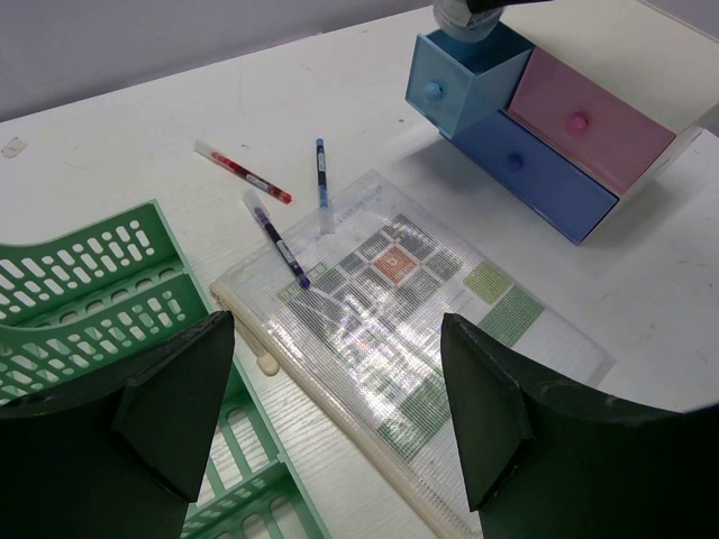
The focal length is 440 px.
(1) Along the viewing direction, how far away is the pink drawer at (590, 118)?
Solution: 16 inches
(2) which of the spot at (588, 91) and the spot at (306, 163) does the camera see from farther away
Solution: the spot at (306, 163)
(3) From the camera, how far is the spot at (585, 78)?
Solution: 15 inches
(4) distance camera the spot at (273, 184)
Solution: 20 inches
